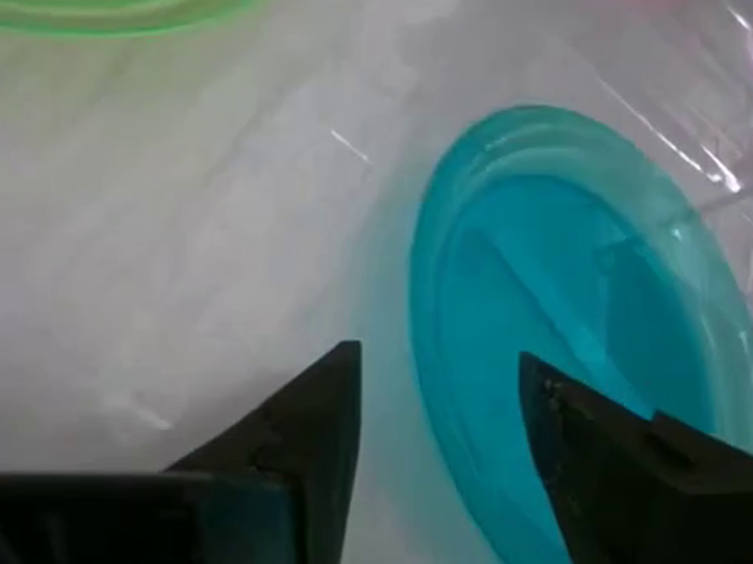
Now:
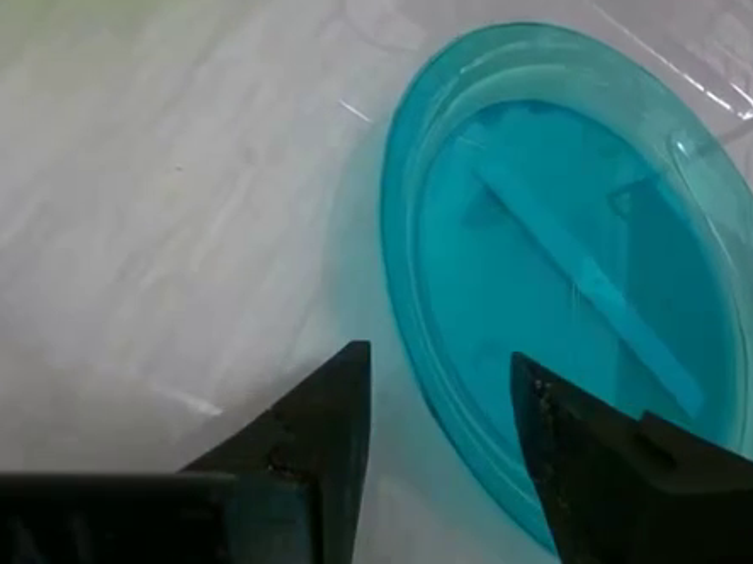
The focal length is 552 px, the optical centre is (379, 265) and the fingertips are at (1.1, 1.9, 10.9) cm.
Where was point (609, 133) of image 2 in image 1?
[601, 202]
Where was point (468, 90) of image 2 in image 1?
[492, 164]
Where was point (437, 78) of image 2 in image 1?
[468, 152]
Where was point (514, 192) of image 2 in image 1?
[518, 257]
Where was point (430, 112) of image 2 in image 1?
[458, 183]
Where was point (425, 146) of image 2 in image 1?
[451, 211]
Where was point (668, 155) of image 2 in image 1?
[651, 220]
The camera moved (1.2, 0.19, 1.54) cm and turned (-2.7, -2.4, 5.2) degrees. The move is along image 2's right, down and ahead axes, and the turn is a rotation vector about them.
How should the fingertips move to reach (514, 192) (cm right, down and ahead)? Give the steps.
In image 1: (518, 257)
Lens distortion: small
Without the rotation = (518, 257) rotated by (2.7, 2.4, -5.2) degrees = (541, 217)
Disparity in x = 541 - 514 = 27 px
Pixels from centre = 541 - 379 = 162 px
Depth = (focal length * move right - pixels from centre * move ahead) / disparity = (552 * 1.2 - 162 * 1.54) / 27 = (662.4 - 249.48) / 27 = 412.92 / 27 = 15.3 cm
Right of the camera = (x - centre x) * depth / focal length = (514 - 379) * 15.3 / 552 = 3.7 cm
Down from the camera = (y - centre y) * depth / focal length = (192 - 265) * 15.3 / 552 = -2.0 cm
Offset = (right, down, depth) - fingertips = (3.7, -2.0, 15.3) - (1.1, 1.9, 10.9) = (2.6, -3.9, 4.4) cm
Would the fingertips close on that exact spot? no
